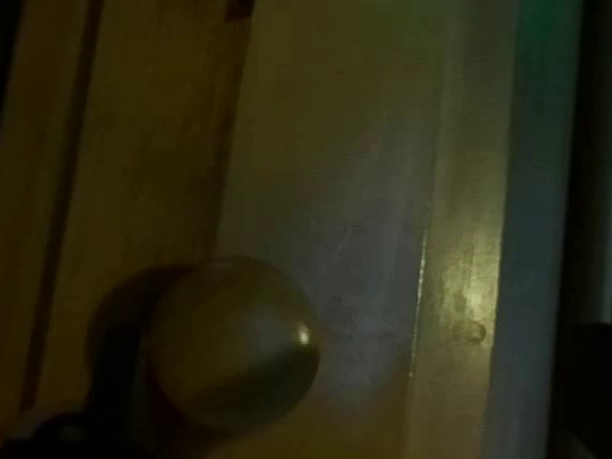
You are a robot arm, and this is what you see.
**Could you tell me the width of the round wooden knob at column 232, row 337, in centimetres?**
Around 4.5 centimetres across.

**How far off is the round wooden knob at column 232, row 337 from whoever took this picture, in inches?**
Approximately 7.8 inches.

